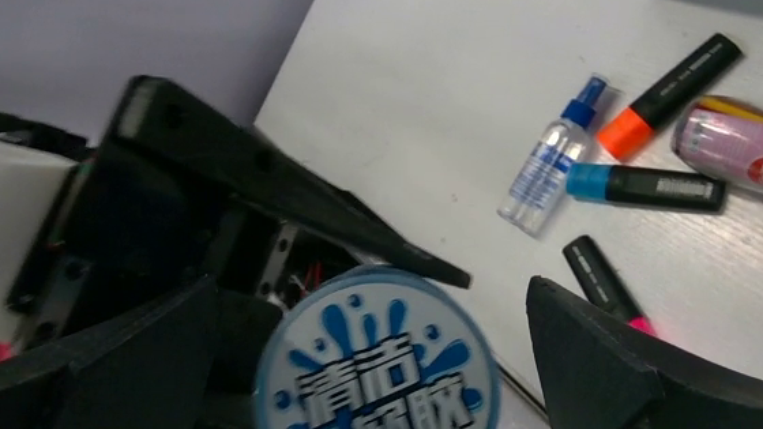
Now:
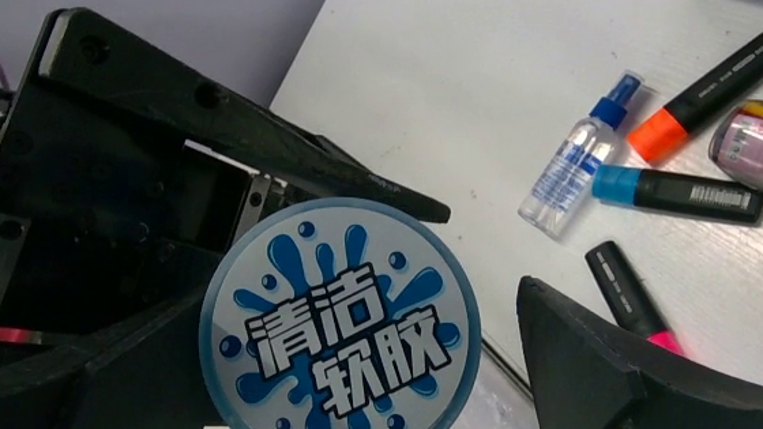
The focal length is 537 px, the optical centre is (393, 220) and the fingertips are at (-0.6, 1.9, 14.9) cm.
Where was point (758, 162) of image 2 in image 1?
[716, 153]
